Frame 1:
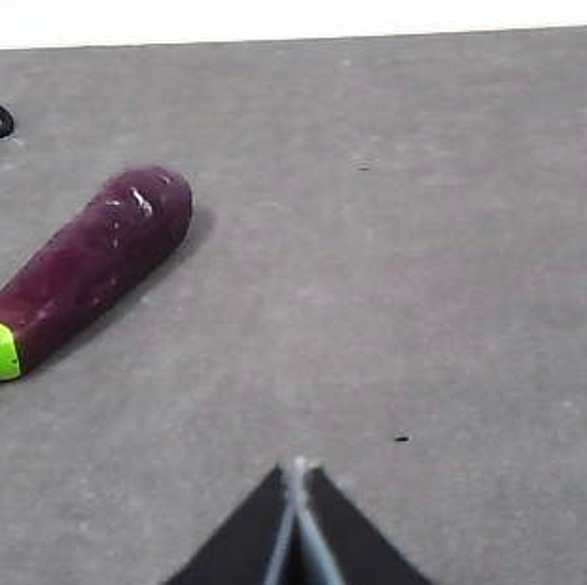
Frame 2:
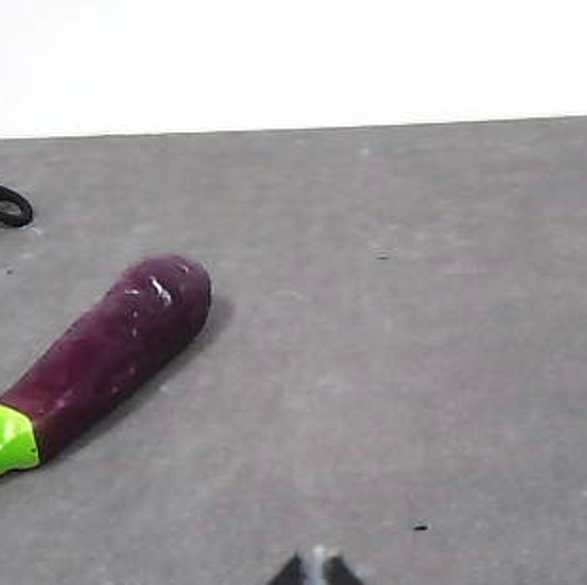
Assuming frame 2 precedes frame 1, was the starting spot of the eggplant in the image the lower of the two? yes
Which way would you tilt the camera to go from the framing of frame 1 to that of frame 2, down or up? up
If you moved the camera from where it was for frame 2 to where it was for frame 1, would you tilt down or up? down
